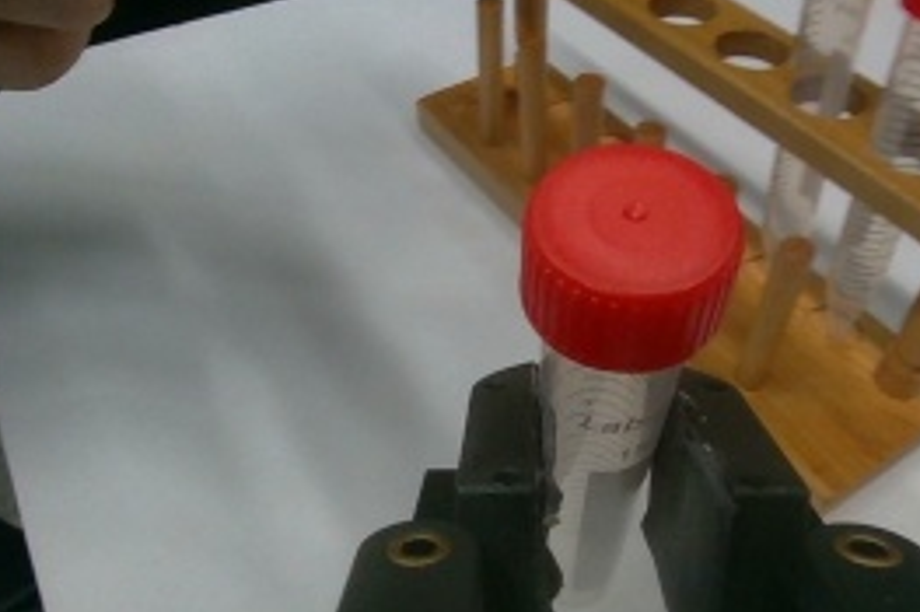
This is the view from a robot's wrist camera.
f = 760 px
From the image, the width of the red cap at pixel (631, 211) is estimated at 1.8 centimeters.
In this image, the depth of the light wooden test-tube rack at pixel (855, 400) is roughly 23.8 centimeters.
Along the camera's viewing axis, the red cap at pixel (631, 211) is 6.6 centimeters out.
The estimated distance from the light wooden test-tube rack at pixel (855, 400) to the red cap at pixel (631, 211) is 19.7 centimeters.
